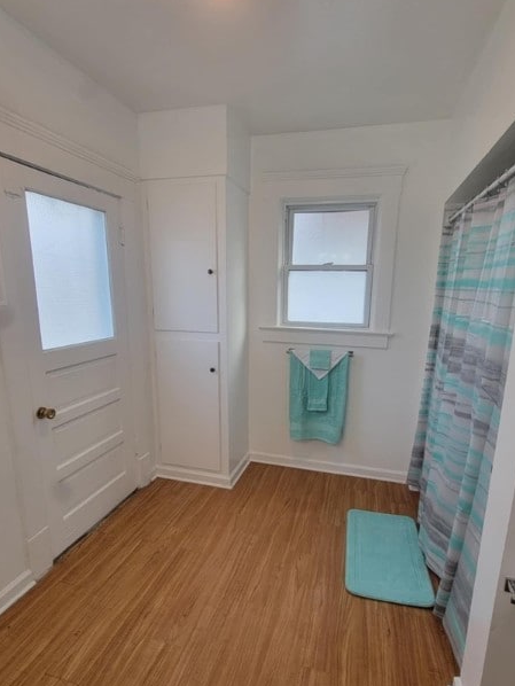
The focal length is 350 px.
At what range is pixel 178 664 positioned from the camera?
132cm

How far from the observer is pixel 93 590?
5.54 feet

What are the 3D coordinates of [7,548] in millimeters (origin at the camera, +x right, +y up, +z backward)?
(-1158, -966, -1618)

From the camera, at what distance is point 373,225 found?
2587mm

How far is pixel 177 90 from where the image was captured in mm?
2139

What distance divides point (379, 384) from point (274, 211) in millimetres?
1523

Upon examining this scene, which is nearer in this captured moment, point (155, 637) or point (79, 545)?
point (155, 637)

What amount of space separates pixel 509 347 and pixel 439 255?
1.33 meters

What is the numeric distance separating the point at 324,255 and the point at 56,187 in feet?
5.72

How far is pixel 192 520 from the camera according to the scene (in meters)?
2.21

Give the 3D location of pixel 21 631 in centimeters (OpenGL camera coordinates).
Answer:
(-102, -125, -147)

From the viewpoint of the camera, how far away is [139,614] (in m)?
1.55

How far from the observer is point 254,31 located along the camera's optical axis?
165 centimetres

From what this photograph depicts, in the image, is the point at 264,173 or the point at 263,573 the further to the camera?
the point at 264,173

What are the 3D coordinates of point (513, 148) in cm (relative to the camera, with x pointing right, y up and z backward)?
(106, 79, -148)

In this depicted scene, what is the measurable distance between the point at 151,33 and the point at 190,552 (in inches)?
101

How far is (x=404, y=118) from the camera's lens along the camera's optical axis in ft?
7.69

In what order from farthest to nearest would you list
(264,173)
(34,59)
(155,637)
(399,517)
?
(264,173)
(399,517)
(34,59)
(155,637)

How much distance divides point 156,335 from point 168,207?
875 mm

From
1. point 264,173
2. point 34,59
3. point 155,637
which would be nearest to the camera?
point 155,637

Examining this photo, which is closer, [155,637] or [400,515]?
[155,637]

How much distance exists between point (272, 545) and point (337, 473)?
39.0 inches

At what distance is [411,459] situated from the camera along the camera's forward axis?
2.50 metres
